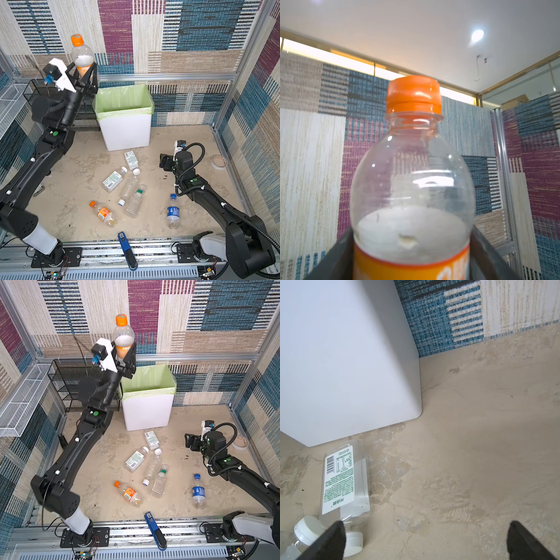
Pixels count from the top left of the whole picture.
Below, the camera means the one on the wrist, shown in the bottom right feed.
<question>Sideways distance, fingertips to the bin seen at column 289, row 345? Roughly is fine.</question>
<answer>left 6 in</answer>
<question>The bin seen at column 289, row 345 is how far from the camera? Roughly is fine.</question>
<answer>9 in</answer>
